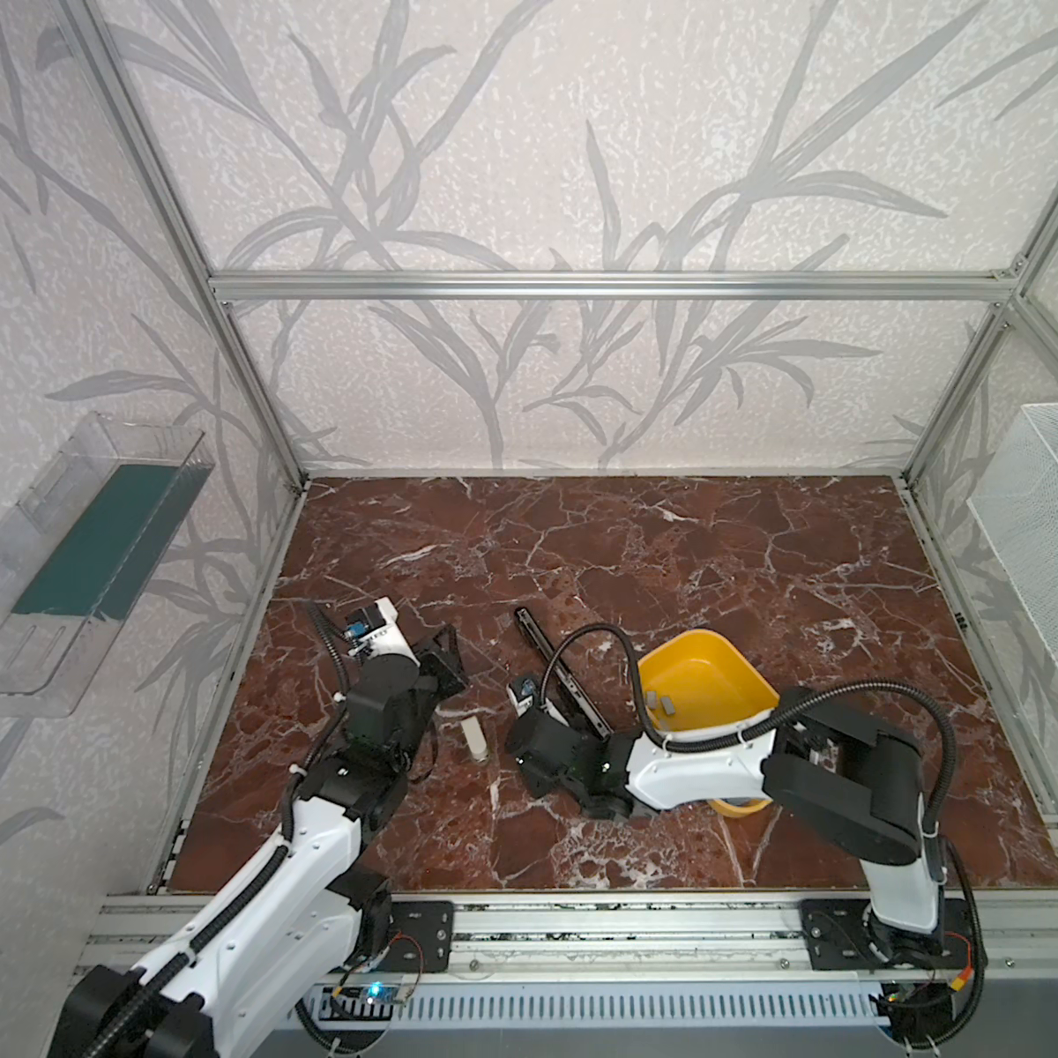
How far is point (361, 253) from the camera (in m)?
0.946
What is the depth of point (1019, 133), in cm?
82.9
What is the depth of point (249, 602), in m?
1.111
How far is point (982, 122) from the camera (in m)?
0.825
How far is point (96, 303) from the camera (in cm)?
76.9
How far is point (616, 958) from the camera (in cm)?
74.5
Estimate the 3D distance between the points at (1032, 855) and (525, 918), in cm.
63.9
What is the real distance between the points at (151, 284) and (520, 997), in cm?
99.8
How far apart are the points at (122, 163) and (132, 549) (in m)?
0.513
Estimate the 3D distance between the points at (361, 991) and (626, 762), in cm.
41.0
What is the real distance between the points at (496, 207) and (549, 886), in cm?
89.2
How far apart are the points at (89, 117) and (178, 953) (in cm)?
87.9
